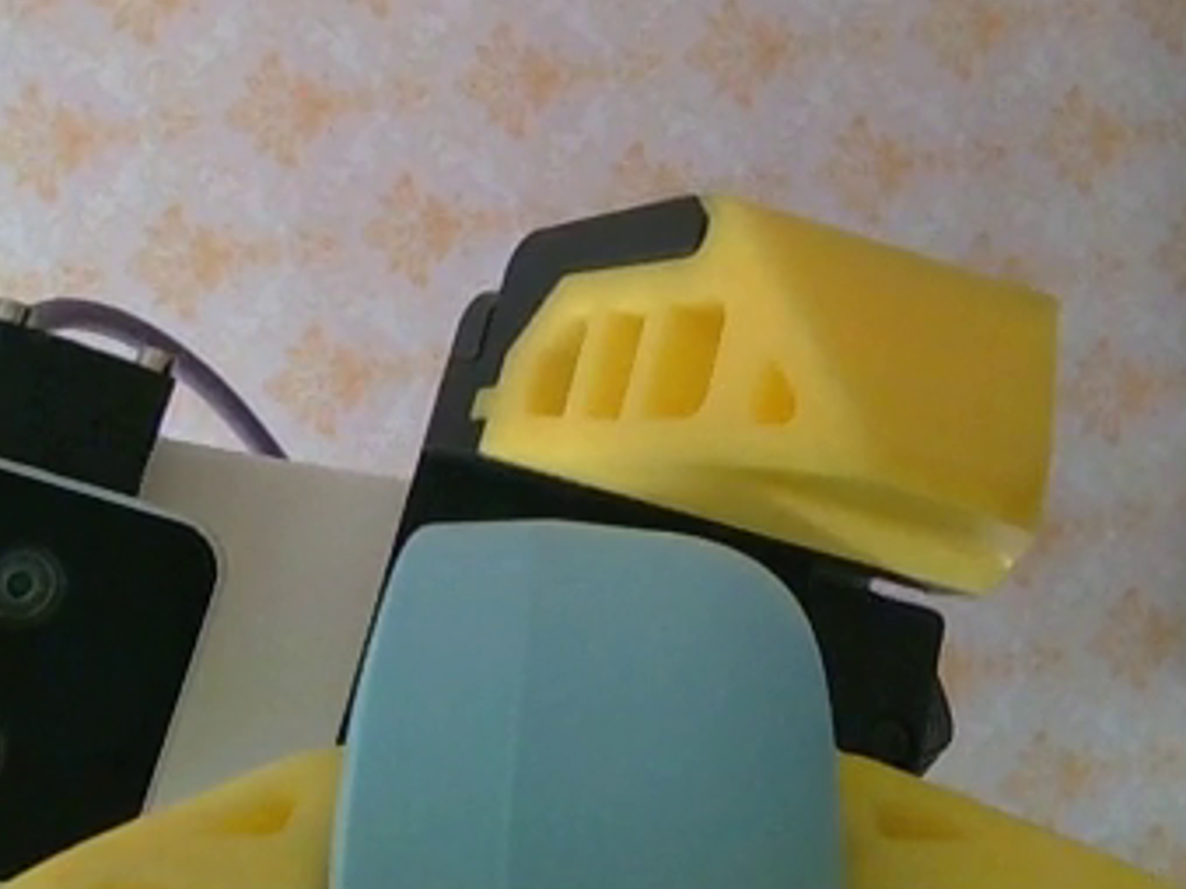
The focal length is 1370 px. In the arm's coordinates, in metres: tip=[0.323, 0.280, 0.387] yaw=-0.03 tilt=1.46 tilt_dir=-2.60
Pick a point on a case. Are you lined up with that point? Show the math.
Case: at (582, 824)
Going straight down, the gripper lands: right of the picture
Offset right in the picture ≈ 0.005 m (measured parallel to the ground, though from here the point appears left of the landing spot)
Offset up in the picture ≈ 0.025 m
Picture right, in the arm's axes = (cos(yaw), sin(yaw)) = (cos(-0.03), sin(-0.03)) = (1.000, -0.030)
Picture up, in the arm's axes = (-sin(yaw), cos(yaw)) = (0.030, 1.000)
Move = offset right * picture right + offset up * picture up = 0.005 * (1.000, -0.030) + 0.025 * (0.030, 1.000) = (0.006, 0.025) m
Goal = tip + move = (0.323, 0.280) + (0.006, 0.025) = (0.329, 0.305) m
Length of the move = sqrt(0.006^2 + 0.025^2) = 0.026 m
Lined up (within 0.02 m)? 0.026 >= 0.02, so no
